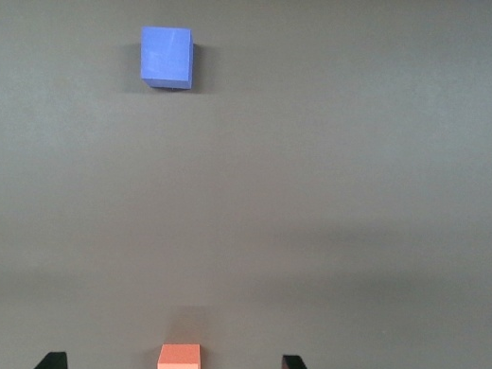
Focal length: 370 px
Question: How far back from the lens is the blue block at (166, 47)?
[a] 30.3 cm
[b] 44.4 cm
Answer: b

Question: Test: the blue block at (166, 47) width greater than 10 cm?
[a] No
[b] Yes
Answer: a

